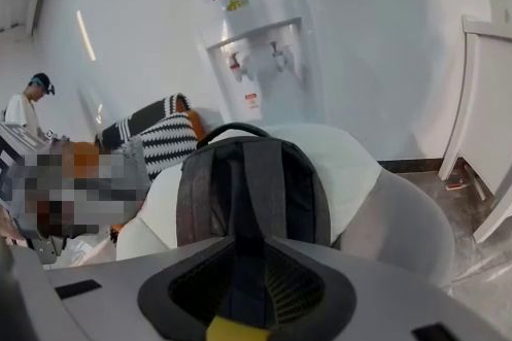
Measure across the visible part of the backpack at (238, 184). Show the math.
Real span ≈ 25.5 cm
Edges: (179, 184), (322, 185)
Apparent span = sqrt((322 - 179)^2 + (185 - 184)^2) = 143 px
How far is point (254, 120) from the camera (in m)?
0.457
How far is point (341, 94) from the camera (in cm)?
55.9
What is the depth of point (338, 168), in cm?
26.2
